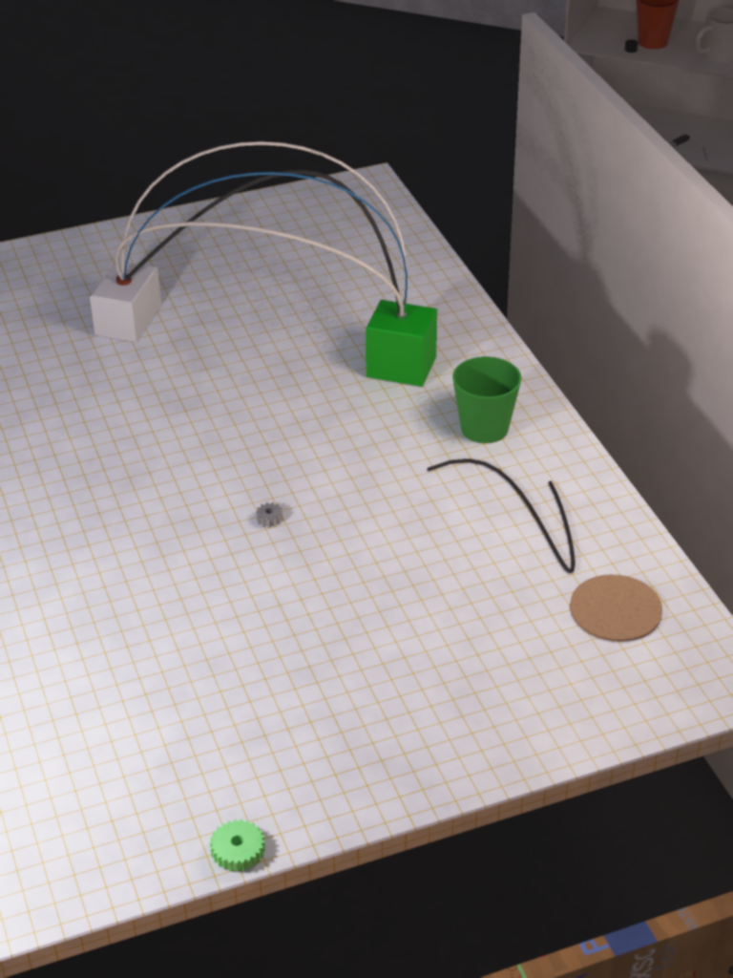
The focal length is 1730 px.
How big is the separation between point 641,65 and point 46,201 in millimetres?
1345

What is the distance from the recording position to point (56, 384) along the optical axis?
7.416ft

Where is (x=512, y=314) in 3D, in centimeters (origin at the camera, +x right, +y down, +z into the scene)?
(24.9, -29.7, 295.3)

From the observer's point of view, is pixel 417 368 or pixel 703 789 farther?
pixel 703 789

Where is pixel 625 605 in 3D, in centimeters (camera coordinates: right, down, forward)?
(29.0, 13.1, 193.4)

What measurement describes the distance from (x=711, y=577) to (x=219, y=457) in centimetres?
76.7

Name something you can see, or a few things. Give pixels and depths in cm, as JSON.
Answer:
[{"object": "cup", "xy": [486, 397], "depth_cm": 209.6}]

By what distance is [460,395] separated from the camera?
2.116 m

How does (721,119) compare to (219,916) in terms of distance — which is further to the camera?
(721,119)

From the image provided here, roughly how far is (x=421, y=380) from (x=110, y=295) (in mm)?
432

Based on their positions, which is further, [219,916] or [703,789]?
[703,789]

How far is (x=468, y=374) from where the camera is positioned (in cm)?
216.2

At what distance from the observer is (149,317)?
235.5 centimetres

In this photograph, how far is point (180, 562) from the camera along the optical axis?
6.568 ft

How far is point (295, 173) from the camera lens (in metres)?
2.181

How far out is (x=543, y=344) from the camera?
2852mm

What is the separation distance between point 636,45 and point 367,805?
2.182m

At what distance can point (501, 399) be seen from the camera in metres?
2.101
